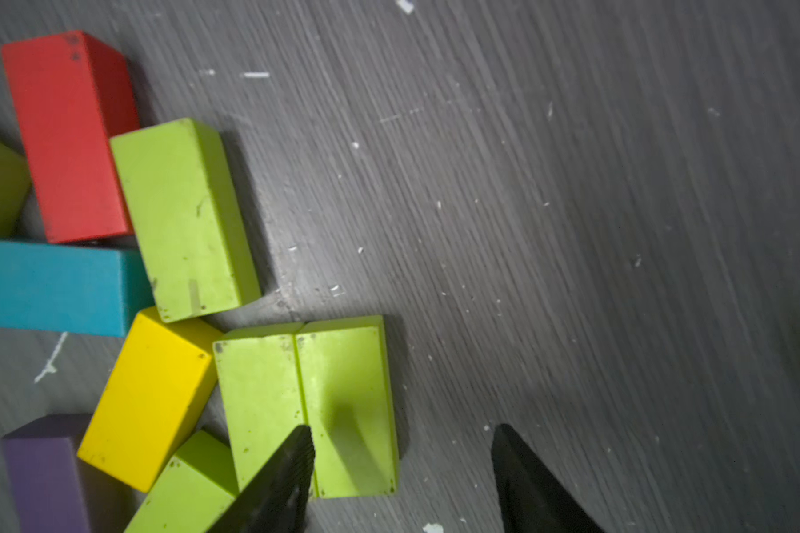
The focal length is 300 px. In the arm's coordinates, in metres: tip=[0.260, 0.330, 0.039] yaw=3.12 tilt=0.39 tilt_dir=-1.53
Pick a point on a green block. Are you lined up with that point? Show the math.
Green block: at (346, 406)
Spot straight below the gripper: (412, 401)
Gap right in the image ≈ -0.023 m
Gap up in the image ≈ 0.005 m
Image right, in the arm's axes = (cos(yaw), sin(yaw)) = (cos(3.12), sin(3.12)) = (-1.000, 0.022)
Image up, in the arm's axes = (-sin(yaw), cos(yaw)) = (-0.022, -1.000)
Move = gap right * image right + gap up * image up = -0.023 * (-1.000, 0.022) + 0.005 * (-0.022, -1.000) = (0.023, -0.006) m
Target = tip + move = (0.260, 0.330) + (0.023, -0.006) = (0.283, 0.324) m
Length of the move = sqrt(0.023^2 + (-0.006)^2) = 0.024 m
Lined up (within 0.02 m)? 0.024 >= 0.02, so no
